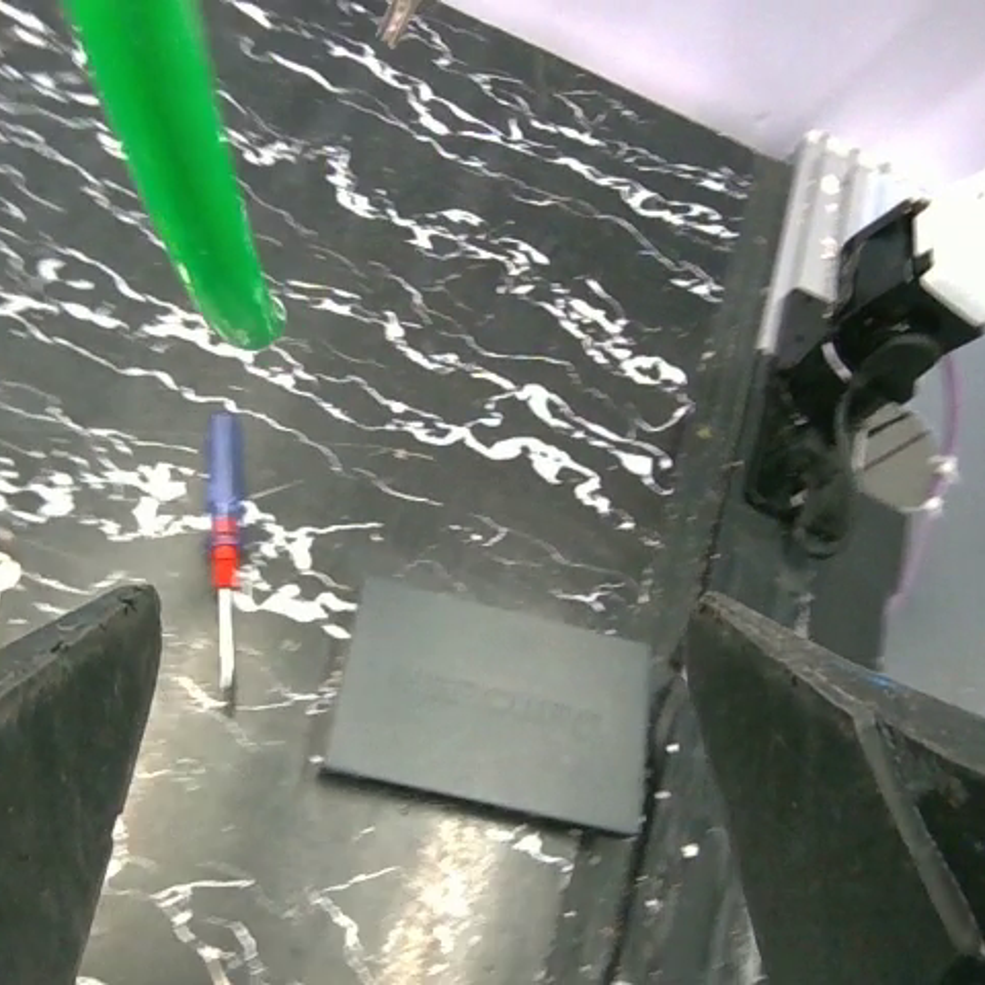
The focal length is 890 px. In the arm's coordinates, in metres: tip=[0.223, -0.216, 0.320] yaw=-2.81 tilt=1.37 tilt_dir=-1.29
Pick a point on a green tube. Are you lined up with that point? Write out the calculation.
Green tube: at (144, 42)
Going straight down, the gripper lands at: (255, 839)
Offset right in the picture ≈ -0.048 m
Offset up in the picture ≈ 0.029 m
Picture right, in the arm's axes = (cos(yaw), sin(yaw)) = (cos(-2.81), sin(-2.81)) = (-0.946, -0.326)
Picture up, in the arm's axes = (-sin(yaw), cos(yaw)) = (0.326, -0.946)
Move = offset right × picture right + offset up × picture up = -0.048 × (-0.946, -0.326) + 0.029 × (0.326, -0.946) = (0.055, -0.012) m
Target = tip + move = (0.223, -0.216) + (0.055, -0.012) = (0.278, -0.228) m
Length of the move = √(0.055² + (-0.012)²) = 0.056 m
Lined up (within 0.02 m)? 0.056 ≥ 0.02, so no
